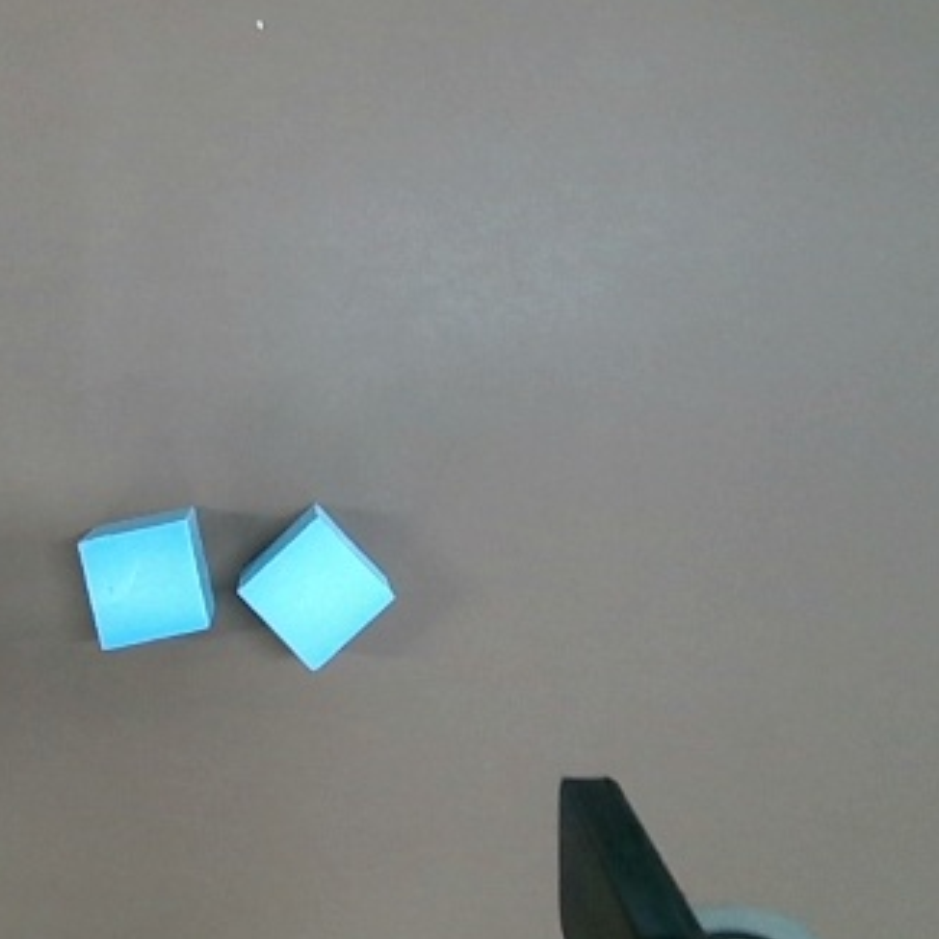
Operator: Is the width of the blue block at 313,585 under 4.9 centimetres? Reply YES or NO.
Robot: NO.
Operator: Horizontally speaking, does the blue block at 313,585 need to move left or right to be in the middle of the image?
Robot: Right.
